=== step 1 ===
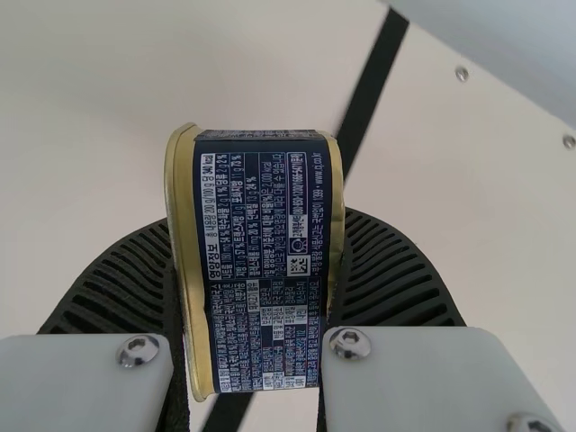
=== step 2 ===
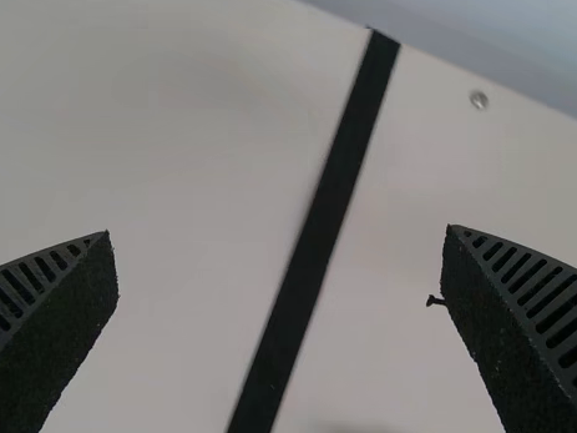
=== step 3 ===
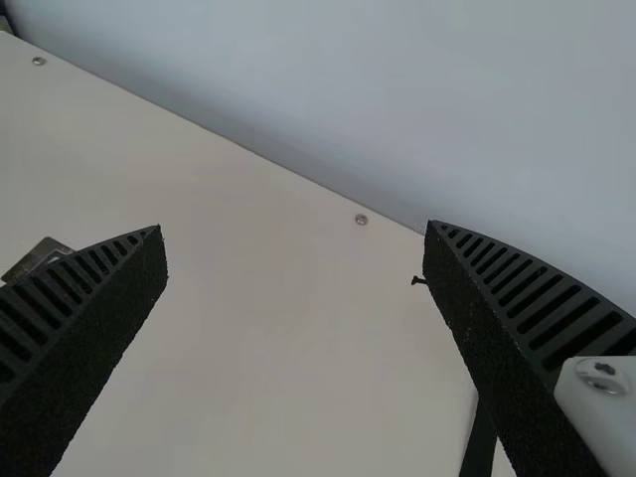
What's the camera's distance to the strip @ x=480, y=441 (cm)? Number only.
32.6

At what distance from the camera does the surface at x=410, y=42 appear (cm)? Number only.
33.3

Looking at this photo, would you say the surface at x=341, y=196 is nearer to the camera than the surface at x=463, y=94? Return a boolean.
False

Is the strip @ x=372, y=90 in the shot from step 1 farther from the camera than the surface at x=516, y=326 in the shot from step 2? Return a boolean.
True

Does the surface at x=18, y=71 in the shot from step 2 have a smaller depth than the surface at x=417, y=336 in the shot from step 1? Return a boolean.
False

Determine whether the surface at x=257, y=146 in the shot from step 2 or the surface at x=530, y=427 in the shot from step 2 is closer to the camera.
surface at x=530, y=427 in the shot from step 2

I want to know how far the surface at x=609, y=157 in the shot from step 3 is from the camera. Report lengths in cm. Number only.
33.3

